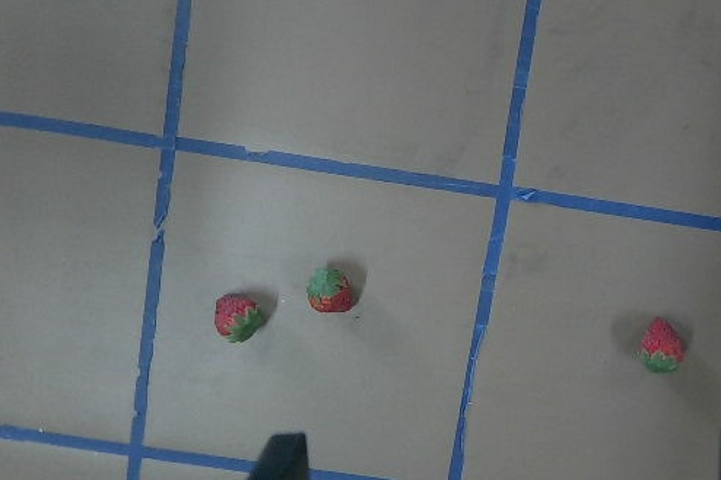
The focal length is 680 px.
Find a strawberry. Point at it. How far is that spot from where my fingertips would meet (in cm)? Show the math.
Where the fingertips would meet: pixel (510, 446), depth ≈ 16.0 cm
Strawberry: pixel (663, 346), depth ≈ 48.5 cm
Forward = object depth − fingertip depth = 48.5 − 16.0 = 32.5 cm
Right of the fingertips ≈ 13.4 cm
Down from the fingertips ≈ 4.6 cm
Straight-line distance = √(forward² + right² + down²) = √(32.5² + 13.4² + 4.6²) = 35.5 cm
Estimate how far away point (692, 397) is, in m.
0.518
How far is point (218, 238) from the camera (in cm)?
49.5
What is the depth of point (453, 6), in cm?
47.6
